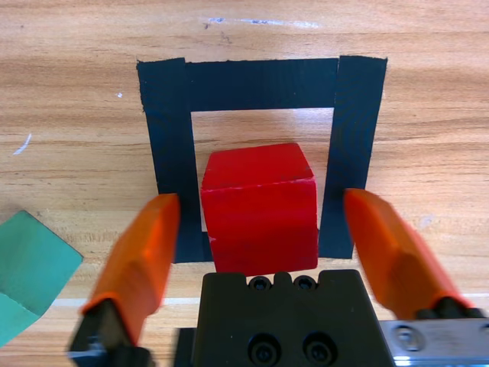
Before I do anything, I need to know how wide the red cube is.
(A) 1.5 in
(B) 6.4 in
(C) 3.1 in
(D) 13.0 in
(A)

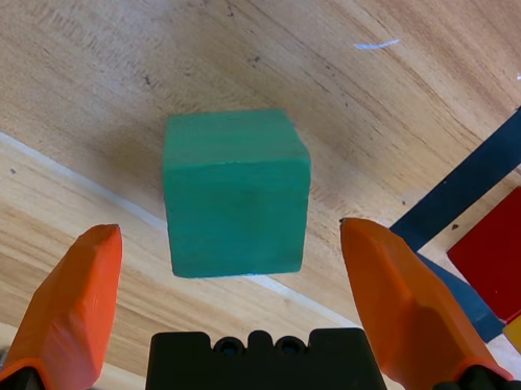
Before I do anything, I need to know how wide the green cube is.
(A) 1.6 in
(B) 3.1 in
(C) 0.8 in
(A)

